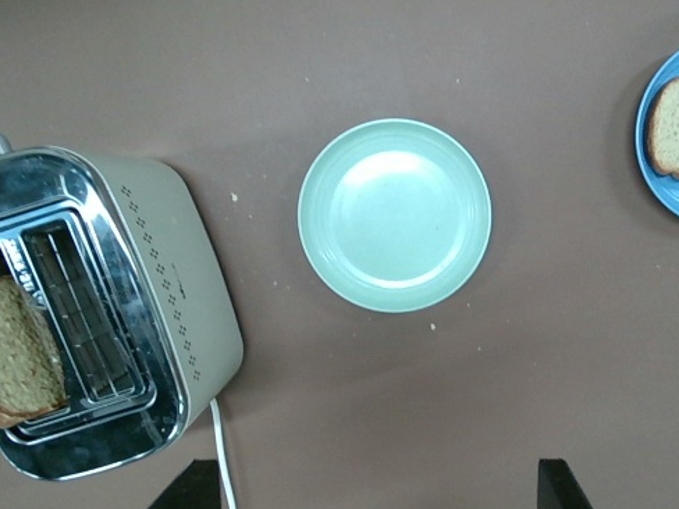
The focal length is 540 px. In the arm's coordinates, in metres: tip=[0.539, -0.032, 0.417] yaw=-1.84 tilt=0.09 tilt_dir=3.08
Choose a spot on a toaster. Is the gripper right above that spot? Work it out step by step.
Toaster: at (102, 237)
Spot straight below the gripper: (398, 259)
Gap right in the image ≈ -0.212 m
Gap up in the image ≈ 0.048 m
Image right, in the arm's axes = (cos(yaw), sin(yaw)) = (cos(-1.84), sin(-1.84)) = (-0.266, -0.964)
Image up, in the arm's axes = (-sin(yaw), cos(yaw)) = (0.964, -0.266)
Move = gap right * image right + gap up * image up = -0.212 * (-0.266, -0.964) + 0.048 * (0.964, -0.266) = (0.103, 0.192) m
New position = tip + move = (0.539, -0.032) + (0.103, 0.192) = (0.642, 0.160) m
Length of the move = sqrt(0.103^2 + 0.192^2) = 0.218 m
Lined up (within 0.02 m)? 0.218 >= 0.02, so no
